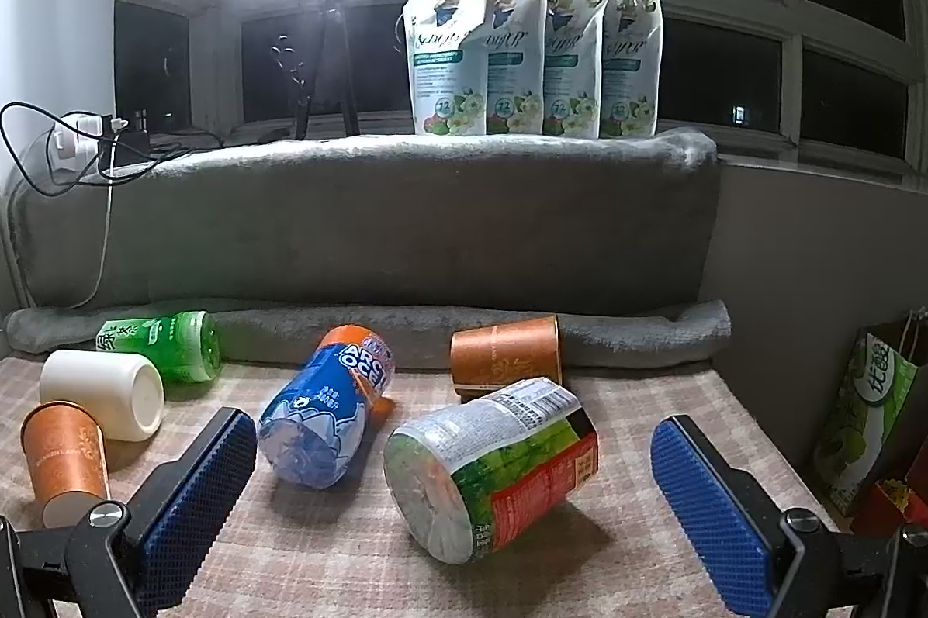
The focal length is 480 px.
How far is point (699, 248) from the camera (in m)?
0.43
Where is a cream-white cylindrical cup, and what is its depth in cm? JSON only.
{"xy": [118, 390], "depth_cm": 28.5}
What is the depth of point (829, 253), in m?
0.42
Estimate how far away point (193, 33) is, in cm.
96.8
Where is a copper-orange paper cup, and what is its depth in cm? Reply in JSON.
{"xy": [488, 358], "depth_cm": 35.6}
